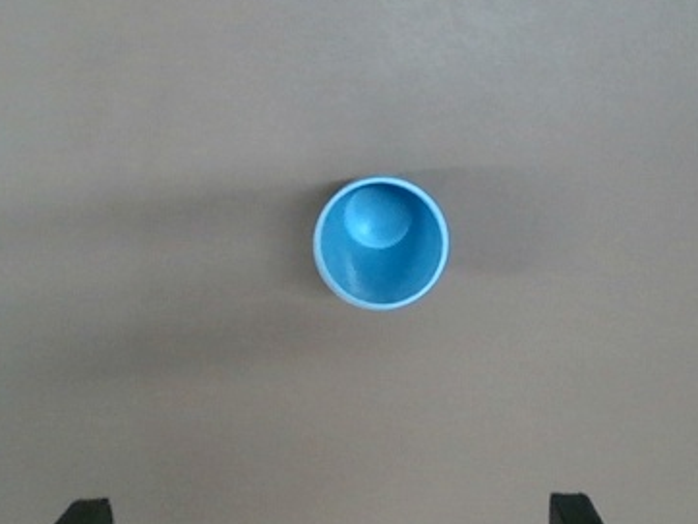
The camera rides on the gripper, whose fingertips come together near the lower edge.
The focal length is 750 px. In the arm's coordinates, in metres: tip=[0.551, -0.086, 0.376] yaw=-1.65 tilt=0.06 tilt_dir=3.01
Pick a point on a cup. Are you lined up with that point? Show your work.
Cup: pixel (381, 242)
Where the gripper would land: (363, 225)
Gap right in the image ≈ 0.013 m
Gap up in the image ≈ -0.013 m
Image right, in the arm's axes = (cos(yaw), sin(yaw)) = (cos(-1.65), sin(-1.65)) = (-0.079, -0.997)
Image up, in the arm's axes = (-sin(yaw), cos(yaw)) = (0.997, -0.079)
Move = gap right × image right + gap up × image up = 0.013 × (-0.079, -0.997) + (-0.013) × (0.997, -0.079) = (-0.014, -0.012) m
Goal = tip + move = (0.551, -0.086) + (-0.014, -0.012) = (0.537, -0.098) m
Length of the move = √((-0.014)² + (-0.012)²) = 0.018 m
Lined up (within 0.02 m)? 0.018 < 0.02, so yes
